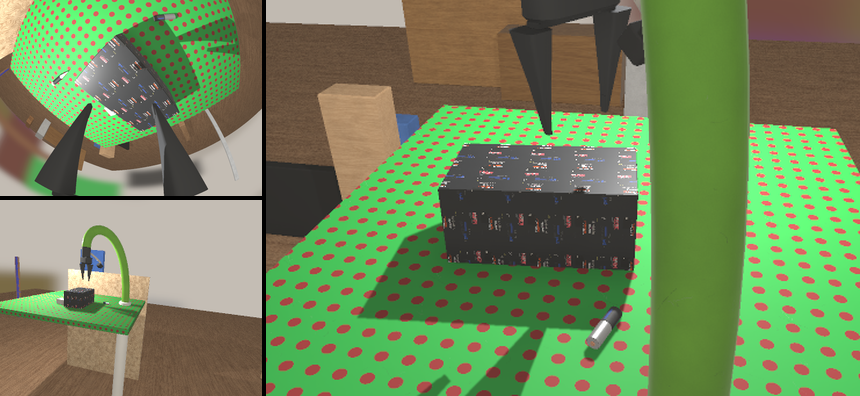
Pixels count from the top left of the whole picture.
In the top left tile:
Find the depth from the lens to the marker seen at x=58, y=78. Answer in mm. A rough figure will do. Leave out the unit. 260
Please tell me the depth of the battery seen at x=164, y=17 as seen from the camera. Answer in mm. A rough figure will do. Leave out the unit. 165
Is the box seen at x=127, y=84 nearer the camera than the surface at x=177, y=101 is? yes
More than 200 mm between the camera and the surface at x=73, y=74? yes
